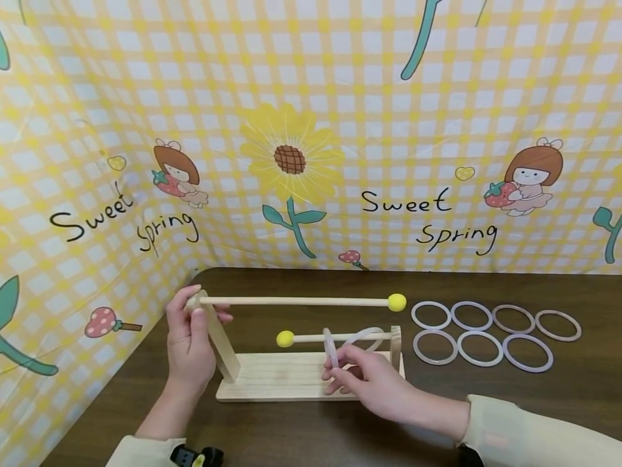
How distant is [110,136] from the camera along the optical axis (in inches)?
24.27

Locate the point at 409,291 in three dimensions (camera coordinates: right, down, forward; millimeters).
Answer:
(203, 133, 628)

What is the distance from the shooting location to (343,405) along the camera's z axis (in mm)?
444

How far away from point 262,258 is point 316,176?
0.28m

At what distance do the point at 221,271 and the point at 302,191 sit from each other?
362 millimetres

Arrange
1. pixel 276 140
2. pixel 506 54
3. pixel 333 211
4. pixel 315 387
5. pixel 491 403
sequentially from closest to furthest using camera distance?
pixel 491 403, pixel 506 54, pixel 315 387, pixel 276 140, pixel 333 211

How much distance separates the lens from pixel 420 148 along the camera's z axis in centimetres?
47.5

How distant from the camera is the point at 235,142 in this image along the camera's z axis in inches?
22.60

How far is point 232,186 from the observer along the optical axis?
0.62 m

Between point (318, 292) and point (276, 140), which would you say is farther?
point (318, 292)

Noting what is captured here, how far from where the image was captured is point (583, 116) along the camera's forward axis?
1.354ft

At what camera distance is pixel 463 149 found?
1.523 ft

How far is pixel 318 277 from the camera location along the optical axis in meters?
0.73

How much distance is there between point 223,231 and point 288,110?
33.2 cm

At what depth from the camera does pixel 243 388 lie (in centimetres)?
49.3

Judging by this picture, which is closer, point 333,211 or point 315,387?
point 315,387

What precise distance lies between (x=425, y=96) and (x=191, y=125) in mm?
380

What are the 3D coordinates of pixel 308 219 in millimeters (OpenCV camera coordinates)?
(-4, -31, 635)

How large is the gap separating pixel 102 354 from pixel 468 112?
70.3cm

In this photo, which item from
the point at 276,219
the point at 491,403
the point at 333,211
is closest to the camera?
the point at 491,403

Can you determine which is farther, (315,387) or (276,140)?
(276,140)

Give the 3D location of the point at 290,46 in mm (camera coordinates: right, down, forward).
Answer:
(-26, -273, 426)

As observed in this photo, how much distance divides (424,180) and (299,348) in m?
0.39
